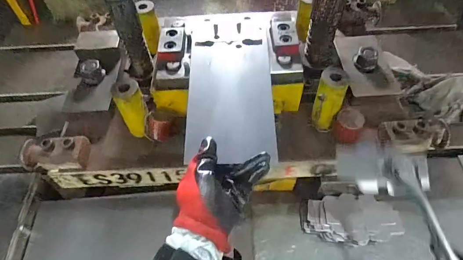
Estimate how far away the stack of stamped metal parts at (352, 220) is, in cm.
52.1
